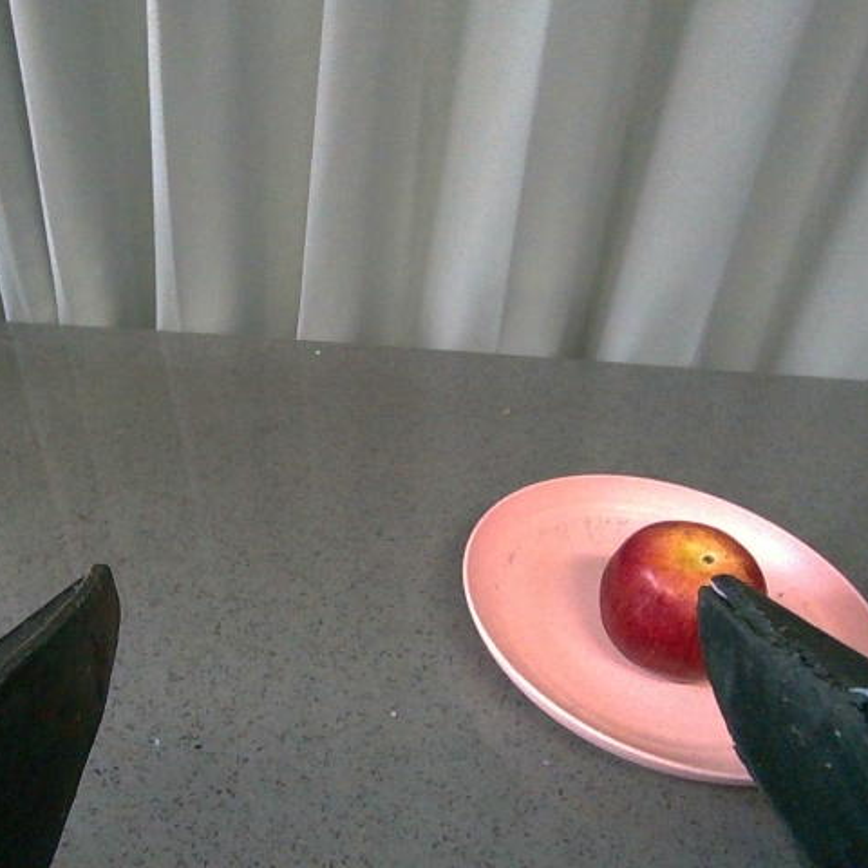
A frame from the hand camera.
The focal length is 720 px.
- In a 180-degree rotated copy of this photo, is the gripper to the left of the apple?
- no
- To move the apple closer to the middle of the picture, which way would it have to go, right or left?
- left
